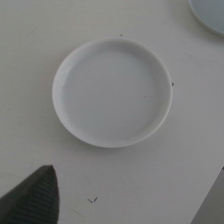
Q1. Quick check: width of the white bowl seen at (113, 91)? In millimeters, please. A rough figure will do.
A1. 176

